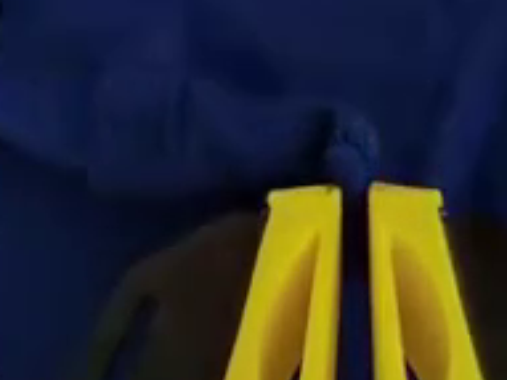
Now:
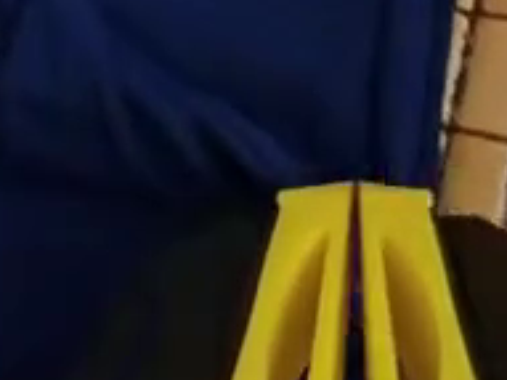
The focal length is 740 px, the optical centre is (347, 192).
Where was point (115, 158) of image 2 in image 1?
out of view
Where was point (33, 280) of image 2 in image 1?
out of view
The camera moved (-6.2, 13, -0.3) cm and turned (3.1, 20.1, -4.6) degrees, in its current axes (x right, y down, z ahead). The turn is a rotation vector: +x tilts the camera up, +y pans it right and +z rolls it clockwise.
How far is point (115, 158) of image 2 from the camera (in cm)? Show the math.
In image 1: out of view, so can't triangulate
Depth by eye ≈ 25.1 cm
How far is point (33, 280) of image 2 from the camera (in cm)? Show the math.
In image 1: out of view, so can't triangulate
Depth by eye ≈ 25.6 cm
